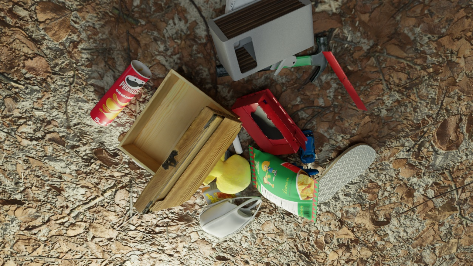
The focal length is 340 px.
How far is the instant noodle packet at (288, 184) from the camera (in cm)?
106.0
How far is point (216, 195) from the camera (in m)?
1.169
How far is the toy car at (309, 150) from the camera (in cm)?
110.1
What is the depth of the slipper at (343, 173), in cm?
114.2
